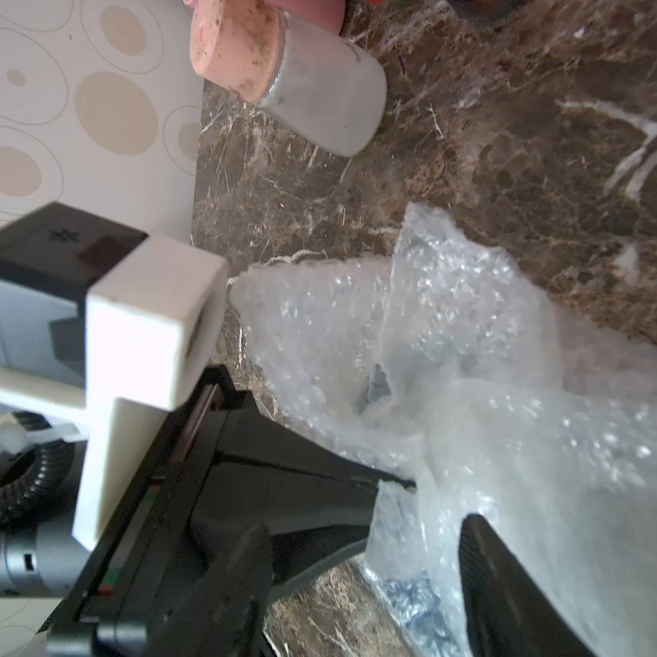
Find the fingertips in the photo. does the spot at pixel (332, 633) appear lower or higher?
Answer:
lower
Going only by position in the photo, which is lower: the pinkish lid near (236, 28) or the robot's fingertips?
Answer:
the robot's fingertips
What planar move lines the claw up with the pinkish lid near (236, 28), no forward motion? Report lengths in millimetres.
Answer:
left: 68mm, up: 132mm
